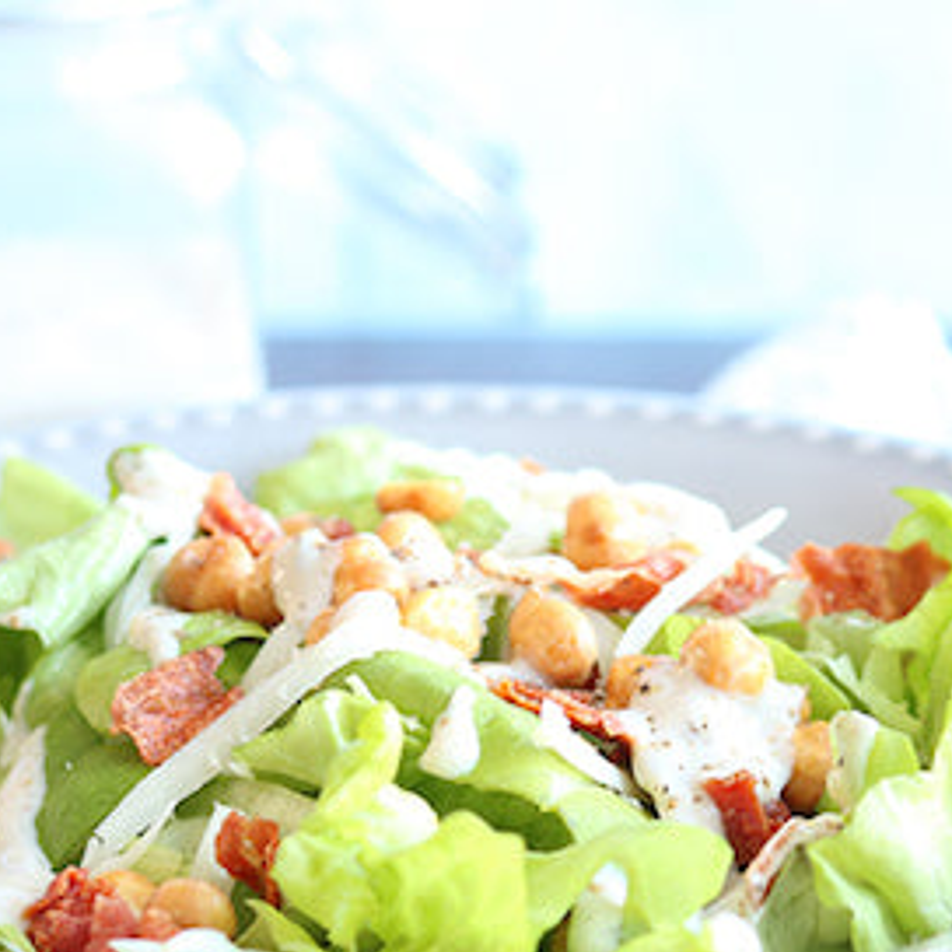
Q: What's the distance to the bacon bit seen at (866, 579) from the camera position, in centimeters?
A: 48.5 centimetres
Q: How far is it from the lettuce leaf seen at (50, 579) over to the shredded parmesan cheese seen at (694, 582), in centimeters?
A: 8.2 centimetres
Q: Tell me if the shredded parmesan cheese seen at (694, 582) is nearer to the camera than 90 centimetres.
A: Yes
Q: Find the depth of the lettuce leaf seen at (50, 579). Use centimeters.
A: 46.2 centimetres
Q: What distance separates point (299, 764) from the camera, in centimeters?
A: 42.1 centimetres
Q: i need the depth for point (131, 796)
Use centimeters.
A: 42.8 centimetres
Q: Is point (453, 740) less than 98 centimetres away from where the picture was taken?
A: Yes
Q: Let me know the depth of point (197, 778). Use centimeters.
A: 42.8 centimetres
